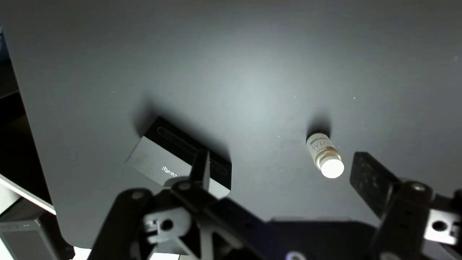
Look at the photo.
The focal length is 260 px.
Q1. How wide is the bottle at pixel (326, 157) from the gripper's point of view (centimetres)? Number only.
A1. 4.7

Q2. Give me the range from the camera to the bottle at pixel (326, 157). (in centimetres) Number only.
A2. 49.3

